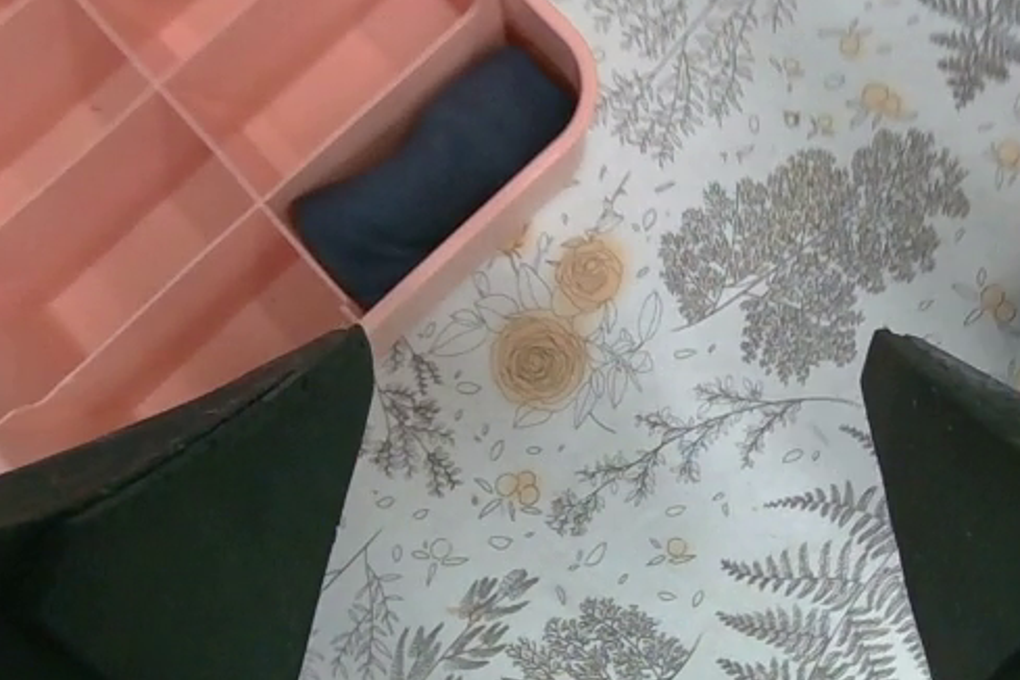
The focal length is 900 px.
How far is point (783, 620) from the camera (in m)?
0.35
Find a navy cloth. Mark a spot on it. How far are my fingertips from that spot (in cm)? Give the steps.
Where the fingertips would meet: at (612, 356), depth: about 14.9 cm
Navy cloth: at (372, 222), depth: about 31.5 cm
Forward = object depth - fingertip depth = 31.5 - 14.9 = 16.6 cm
Right of the fingertips: about -8.7 cm
Down from the fingertips: about -2.6 cm
Straight-line distance = sqrt(forward^2 + right^2 + down^2) = sqrt(16.6^2 + (-8.7)^2 + (-2.6)^2) = 18.9 cm
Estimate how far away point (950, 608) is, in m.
0.11
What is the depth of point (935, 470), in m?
0.12
